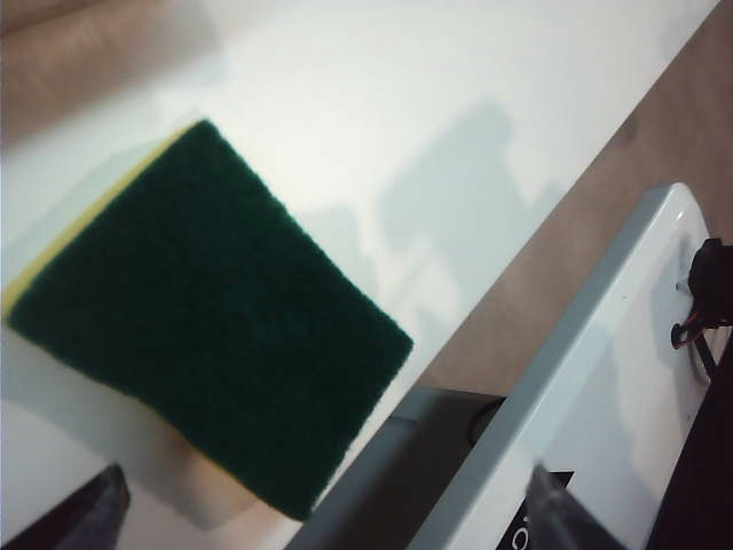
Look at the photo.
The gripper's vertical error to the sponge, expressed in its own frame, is 0.010 m up.
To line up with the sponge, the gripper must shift left.
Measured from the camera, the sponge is 0.134 m away.
